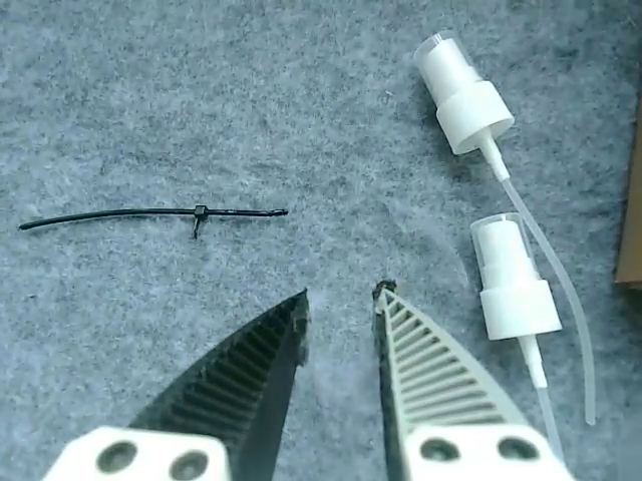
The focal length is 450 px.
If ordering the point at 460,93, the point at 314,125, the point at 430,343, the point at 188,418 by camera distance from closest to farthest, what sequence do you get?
the point at 188,418 < the point at 430,343 < the point at 460,93 < the point at 314,125

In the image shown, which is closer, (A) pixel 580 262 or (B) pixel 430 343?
(B) pixel 430 343

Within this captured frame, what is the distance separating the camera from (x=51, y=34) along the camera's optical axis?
0.658 ft

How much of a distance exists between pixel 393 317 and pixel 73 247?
13.5 cm

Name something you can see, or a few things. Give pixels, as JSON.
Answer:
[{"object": "black cable tie", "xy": [151, 211]}]

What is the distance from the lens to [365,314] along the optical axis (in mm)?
168

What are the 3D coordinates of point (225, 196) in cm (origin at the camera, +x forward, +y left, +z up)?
(18.1, 3.8, 1.7)

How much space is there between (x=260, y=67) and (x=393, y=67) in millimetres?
55

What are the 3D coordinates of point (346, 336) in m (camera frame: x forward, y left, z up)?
(0.167, -0.010, -0.036)

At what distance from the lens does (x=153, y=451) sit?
0.241 ft

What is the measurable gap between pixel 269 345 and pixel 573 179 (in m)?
0.129

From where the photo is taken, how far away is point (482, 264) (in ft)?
0.525

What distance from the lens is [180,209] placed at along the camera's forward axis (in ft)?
0.588

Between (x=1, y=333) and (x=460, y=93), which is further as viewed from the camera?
(x=1, y=333)

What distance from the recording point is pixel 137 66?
194mm

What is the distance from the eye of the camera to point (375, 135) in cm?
17.8

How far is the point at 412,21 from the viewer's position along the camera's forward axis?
0.184 metres

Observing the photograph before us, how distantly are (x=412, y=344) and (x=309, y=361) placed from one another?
0.218ft
